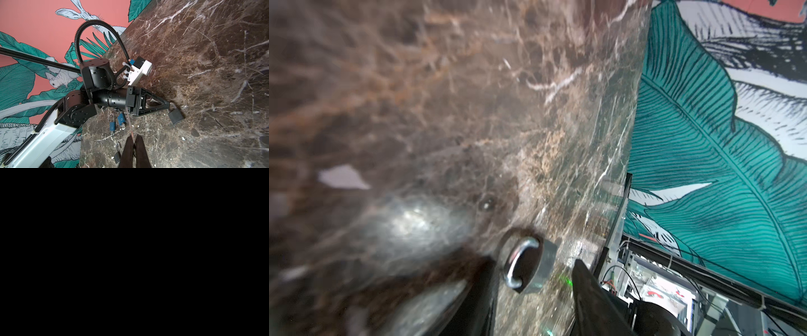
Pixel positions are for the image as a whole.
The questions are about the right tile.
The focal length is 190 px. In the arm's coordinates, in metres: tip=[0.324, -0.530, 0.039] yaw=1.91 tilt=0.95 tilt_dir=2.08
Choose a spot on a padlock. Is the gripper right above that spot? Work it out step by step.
Padlock: at (546, 270)
Spot straight below the gripper: (515, 261)
Gap right in the image ≈ 0.021 m
Gap up in the image ≈ -0.020 m
Image right, in the arm's axes = (cos(yaw), sin(yaw)) = (cos(1.91), sin(1.91)) = (-0.333, 0.943)
Image up, in the arm's axes = (-sin(yaw), cos(yaw)) = (-0.943, -0.333)
Move = gap right × image right + gap up × image up = 0.021 × (-0.333, 0.943) + (-0.020) × (-0.943, -0.333) = (0.012, 0.026) m
New position = tip + move = (0.324, -0.530) + (0.012, 0.026) = (0.336, -0.504) m
Distance to move = √(0.012² + 0.026²) = 0.029 m
Lined up (within 0.02 m)? 0.029 ≥ 0.02, so no
